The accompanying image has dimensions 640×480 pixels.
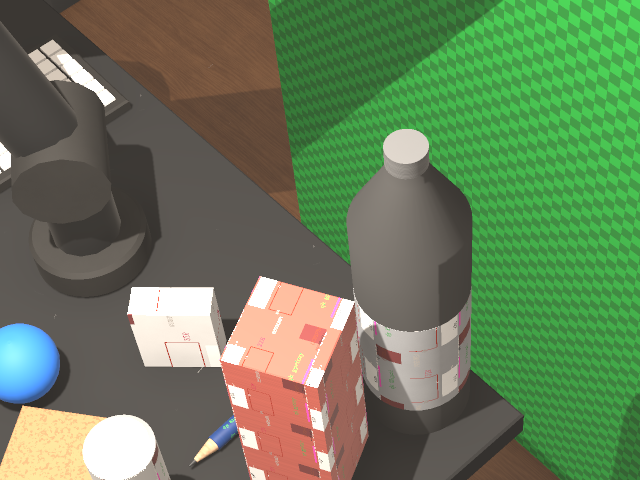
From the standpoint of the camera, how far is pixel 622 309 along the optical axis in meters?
1.580

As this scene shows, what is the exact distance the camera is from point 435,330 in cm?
101.0

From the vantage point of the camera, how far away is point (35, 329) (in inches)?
45.52

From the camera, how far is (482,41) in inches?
58.08

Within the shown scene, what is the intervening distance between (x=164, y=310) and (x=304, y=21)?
2.434 ft

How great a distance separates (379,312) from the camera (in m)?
1.000

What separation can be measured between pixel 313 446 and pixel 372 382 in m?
0.105

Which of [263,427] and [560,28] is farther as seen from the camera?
[560,28]

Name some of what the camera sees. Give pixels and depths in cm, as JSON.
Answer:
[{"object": "bottle", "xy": [412, 289], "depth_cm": 96.3}]

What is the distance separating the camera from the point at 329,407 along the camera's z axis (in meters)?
0.983

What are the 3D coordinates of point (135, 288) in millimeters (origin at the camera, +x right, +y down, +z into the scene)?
(-151, 40, 1140)

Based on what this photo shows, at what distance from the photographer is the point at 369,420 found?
114.2 centimetres

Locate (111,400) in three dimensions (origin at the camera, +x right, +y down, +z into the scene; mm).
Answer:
(-176, 136, 1173)

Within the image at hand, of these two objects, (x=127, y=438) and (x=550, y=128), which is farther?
(x=550, y=128)

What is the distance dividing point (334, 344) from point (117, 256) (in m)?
0.329

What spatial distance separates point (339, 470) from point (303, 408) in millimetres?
114

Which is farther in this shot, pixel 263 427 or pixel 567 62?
pixel 567 62

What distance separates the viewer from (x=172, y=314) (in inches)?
44.18
